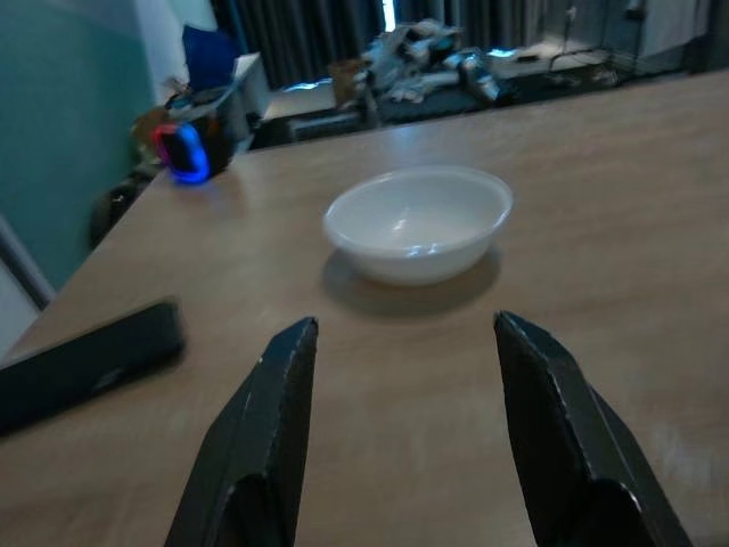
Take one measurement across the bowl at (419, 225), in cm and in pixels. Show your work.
Real size: about 14.0 cm
Opposite edges: (328, 239), (509, 213)
Size in pixels = sqrt((509 - 328)^2 + (239 - 213)^2) = 183 px
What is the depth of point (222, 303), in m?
0.39
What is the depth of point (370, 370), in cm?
29.6
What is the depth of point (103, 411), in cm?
30.6
